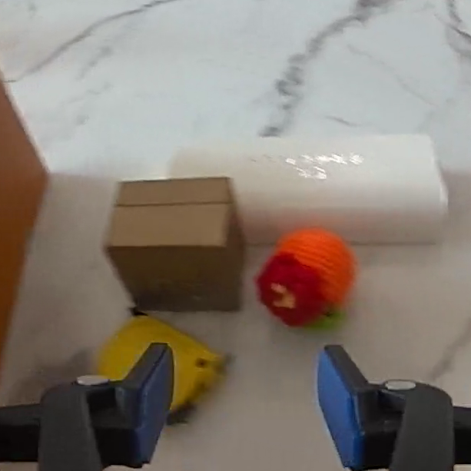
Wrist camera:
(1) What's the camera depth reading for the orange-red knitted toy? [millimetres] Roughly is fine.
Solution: 260 mm.
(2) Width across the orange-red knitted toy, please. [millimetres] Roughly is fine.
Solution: 41 mm.
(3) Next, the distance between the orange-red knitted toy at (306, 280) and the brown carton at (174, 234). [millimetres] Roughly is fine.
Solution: 64 mm.
